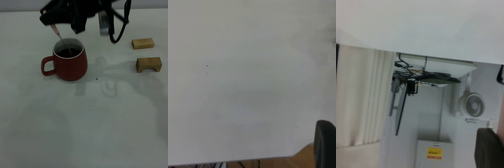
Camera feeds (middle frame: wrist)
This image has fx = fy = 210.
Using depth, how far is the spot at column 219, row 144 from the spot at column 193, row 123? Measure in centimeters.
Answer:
8.0 cm
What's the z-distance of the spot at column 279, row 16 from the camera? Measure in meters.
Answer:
0.613 m
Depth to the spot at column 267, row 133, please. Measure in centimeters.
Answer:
47.1 cm
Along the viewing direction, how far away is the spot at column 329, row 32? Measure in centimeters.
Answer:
58.0 cm
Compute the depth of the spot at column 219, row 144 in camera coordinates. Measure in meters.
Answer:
0.468 m
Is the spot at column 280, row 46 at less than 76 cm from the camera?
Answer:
Yes
